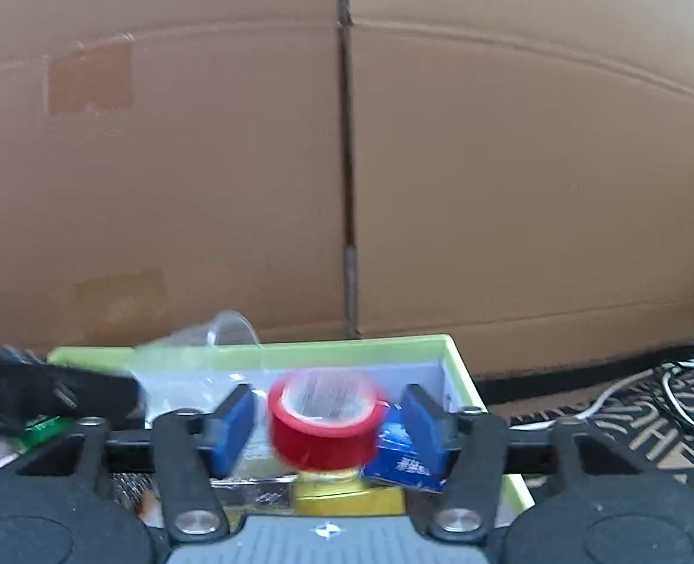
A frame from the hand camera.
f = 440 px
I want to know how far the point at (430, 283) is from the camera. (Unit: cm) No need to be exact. 32 centimeters.
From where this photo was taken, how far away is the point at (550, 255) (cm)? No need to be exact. 33 centimeters.
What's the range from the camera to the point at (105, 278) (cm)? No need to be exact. 27 centimeters.
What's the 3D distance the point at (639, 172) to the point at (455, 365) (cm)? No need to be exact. 27 centimeters.
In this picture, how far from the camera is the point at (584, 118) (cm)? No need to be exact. 31 centimeters.
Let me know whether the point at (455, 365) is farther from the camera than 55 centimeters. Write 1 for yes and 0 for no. 0
